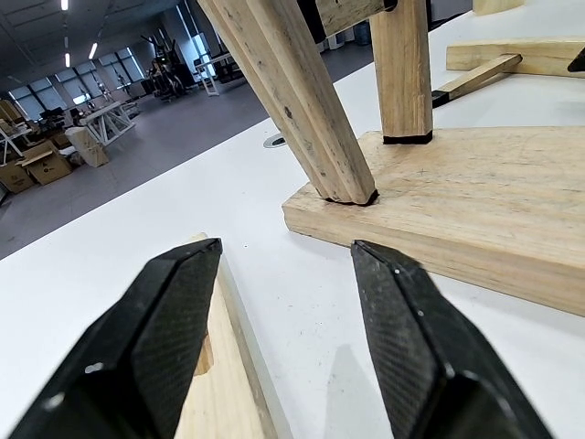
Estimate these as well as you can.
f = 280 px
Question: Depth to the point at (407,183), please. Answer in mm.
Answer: 188 mm

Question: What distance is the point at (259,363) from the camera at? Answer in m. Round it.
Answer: 0.14 m

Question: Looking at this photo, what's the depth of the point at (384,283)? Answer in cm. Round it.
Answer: 7 cm

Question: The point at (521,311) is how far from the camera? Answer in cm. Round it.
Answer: 13 cm

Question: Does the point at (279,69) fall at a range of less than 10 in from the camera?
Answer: yes

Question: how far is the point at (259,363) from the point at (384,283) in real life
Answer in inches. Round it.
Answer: 4 in

